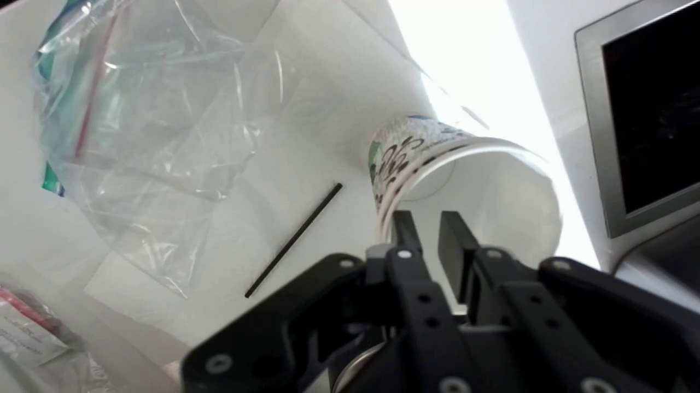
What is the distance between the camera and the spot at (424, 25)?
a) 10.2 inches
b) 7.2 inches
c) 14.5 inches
a) 10.2 inches
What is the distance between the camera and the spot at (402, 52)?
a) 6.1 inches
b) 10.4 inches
b) 10.4 inches
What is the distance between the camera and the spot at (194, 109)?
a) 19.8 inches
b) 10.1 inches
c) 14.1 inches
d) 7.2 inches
d) 7.2 inches
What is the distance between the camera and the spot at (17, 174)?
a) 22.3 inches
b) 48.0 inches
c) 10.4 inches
c) 10.4 inches
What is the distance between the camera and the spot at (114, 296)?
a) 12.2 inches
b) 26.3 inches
a) 12.2 inches
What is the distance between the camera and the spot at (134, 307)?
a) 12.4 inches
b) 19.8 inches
a) 12.4 inches
